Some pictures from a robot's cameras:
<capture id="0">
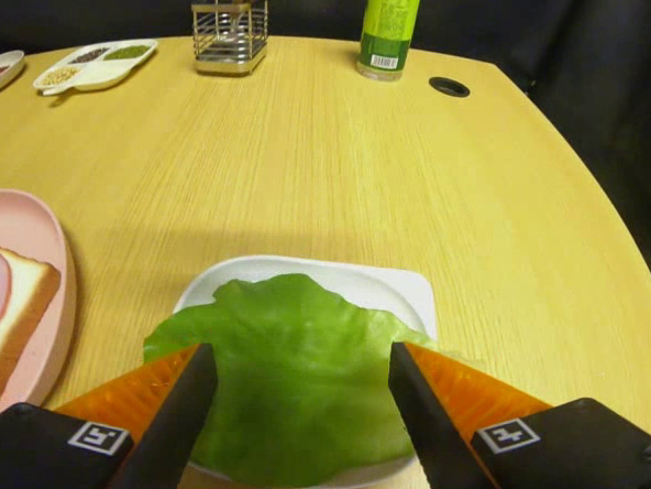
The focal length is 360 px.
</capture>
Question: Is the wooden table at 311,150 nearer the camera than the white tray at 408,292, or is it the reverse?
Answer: the white tray

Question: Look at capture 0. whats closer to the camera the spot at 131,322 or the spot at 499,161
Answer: the spot at 131,322

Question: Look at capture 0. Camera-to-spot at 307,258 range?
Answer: 22.7 centimetres

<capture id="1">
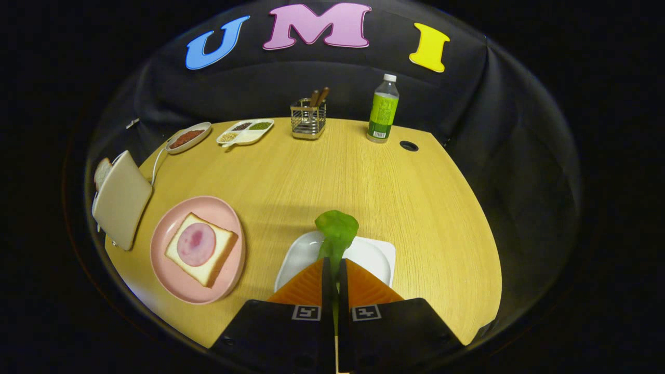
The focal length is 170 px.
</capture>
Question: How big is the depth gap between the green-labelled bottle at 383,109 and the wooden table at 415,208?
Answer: 6.5 centimetres

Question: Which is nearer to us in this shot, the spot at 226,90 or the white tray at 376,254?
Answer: the white tray at 376,254

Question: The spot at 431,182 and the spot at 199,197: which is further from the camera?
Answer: the spot at 431,182

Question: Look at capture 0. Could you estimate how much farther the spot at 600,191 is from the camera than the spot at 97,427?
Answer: 24.5 centimetres

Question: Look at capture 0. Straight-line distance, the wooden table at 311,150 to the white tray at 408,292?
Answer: 16.6 centimetres

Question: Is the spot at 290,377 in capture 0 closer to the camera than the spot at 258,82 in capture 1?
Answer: yes

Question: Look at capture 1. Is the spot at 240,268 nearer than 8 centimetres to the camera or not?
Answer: no

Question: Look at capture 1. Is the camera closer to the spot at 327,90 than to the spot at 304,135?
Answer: yes

